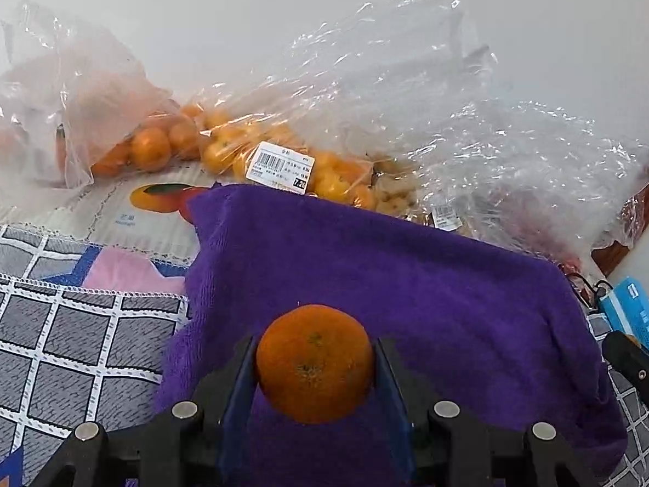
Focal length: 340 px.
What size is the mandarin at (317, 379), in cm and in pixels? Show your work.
Actual span ≈ 4.1 cm
Edge pixels: (304, 305), (325, 423)
Span in pixels = √((325 - 304)² + (423 - 305)²) = 120 px
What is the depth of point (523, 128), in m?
0.25
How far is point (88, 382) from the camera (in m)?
0.14
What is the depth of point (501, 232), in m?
0.30
